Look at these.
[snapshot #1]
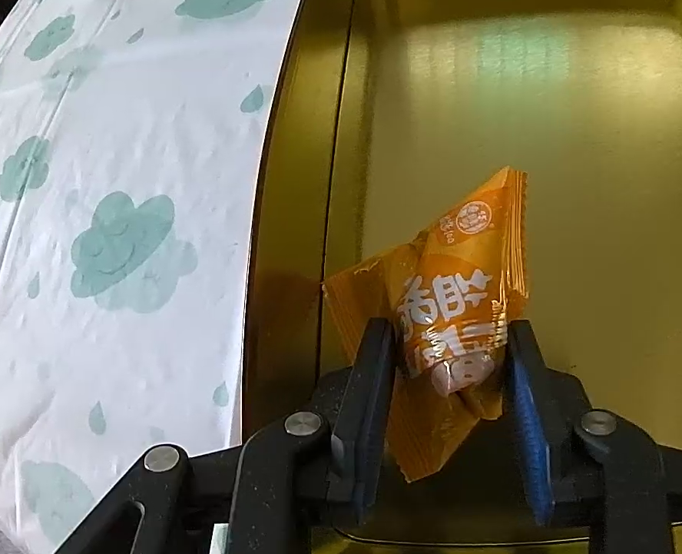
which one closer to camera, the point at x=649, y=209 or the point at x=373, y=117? the point at x=649, y=209
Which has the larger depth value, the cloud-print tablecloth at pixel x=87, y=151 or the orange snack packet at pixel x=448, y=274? the cloud-print tablecloth
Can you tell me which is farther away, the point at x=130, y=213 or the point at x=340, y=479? the point at x=130, y=213
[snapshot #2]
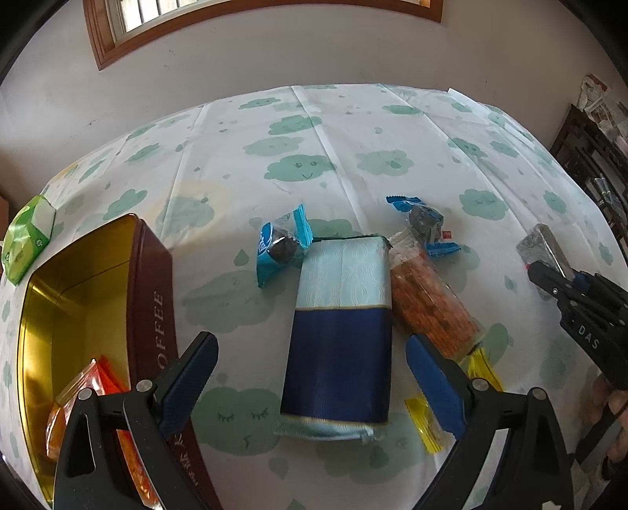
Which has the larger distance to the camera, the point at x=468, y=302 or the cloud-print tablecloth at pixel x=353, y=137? the cloud-print tablecloth at pixel x=353, y=137
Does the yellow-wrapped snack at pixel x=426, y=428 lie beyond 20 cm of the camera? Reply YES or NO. NO
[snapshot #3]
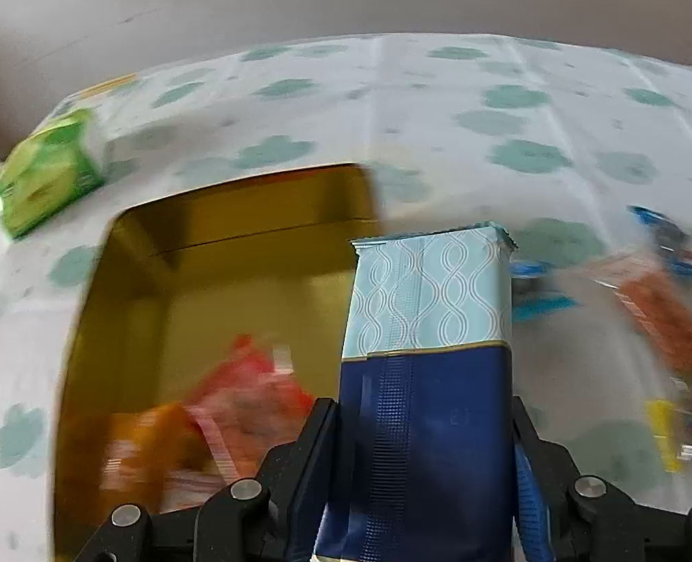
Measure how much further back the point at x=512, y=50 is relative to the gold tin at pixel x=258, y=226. roughly 15.9 cm
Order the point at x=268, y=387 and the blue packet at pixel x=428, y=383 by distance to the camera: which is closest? the blue packet at pixel x=428, y=383
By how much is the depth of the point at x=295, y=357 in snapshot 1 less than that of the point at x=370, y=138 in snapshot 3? 20.9 cm
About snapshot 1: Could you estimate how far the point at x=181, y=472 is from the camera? roughly 7.7 cm
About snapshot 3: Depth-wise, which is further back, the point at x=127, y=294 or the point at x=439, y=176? the point at x=439, y=176
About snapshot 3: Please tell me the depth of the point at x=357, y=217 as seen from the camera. roughly 27.1 cm
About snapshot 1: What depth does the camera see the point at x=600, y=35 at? roughly 15.2 cm
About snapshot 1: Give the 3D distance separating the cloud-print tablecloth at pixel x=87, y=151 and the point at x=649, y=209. roughly 26.0 cm
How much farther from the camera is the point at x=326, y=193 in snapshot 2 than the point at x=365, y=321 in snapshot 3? 7.5 cm
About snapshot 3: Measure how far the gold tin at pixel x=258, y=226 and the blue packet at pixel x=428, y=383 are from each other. roughly 19.6 cm
